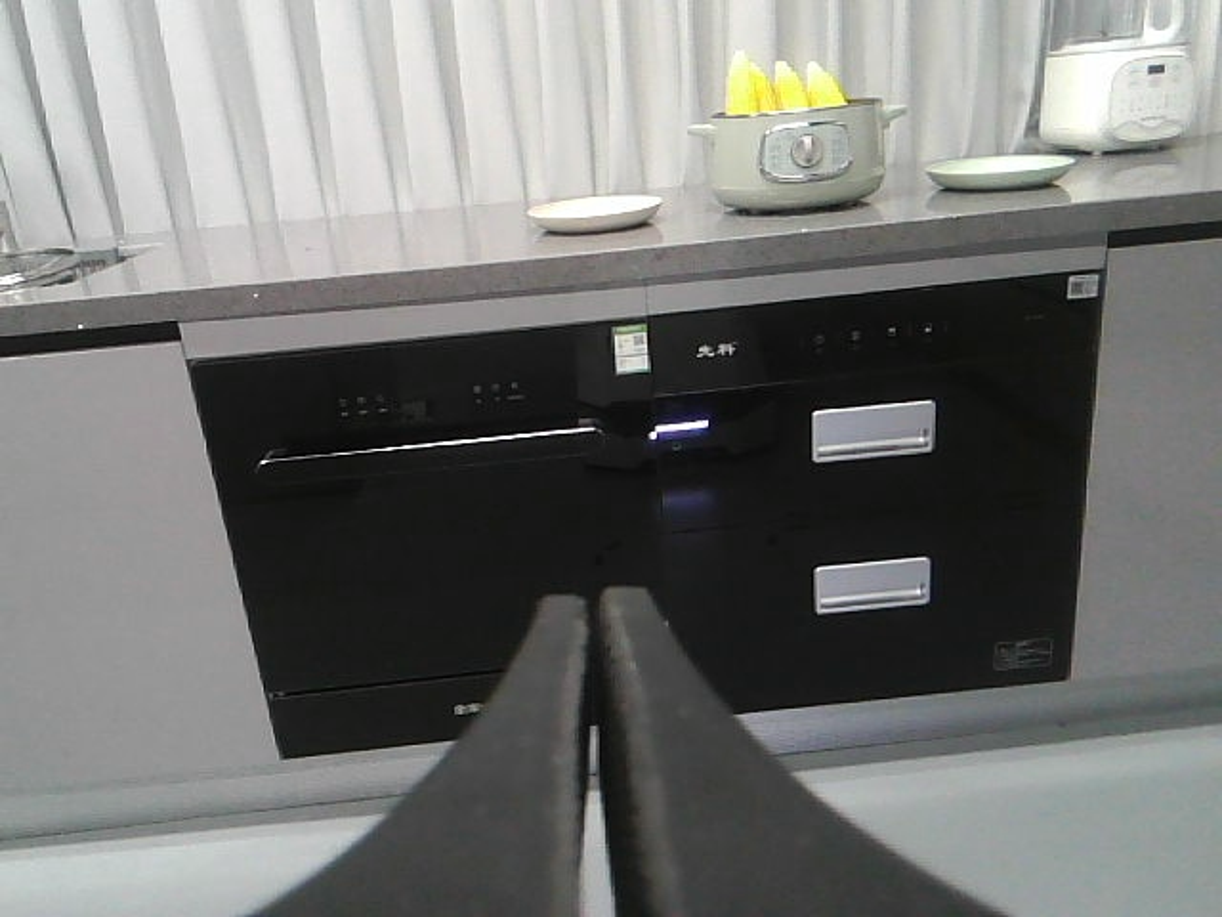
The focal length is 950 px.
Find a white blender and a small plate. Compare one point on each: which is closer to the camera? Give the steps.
White blender: pixel (1117, 65), depth ≈ 152.1 cm
Small plate: pixel (562, 218), depth ≈ 129.4 cm
Compare the depths: 129.4 < 152.1
Closer to the camera: small plate
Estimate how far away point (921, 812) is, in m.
1.352
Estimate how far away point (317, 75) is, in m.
1.698
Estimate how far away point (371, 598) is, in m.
1.340
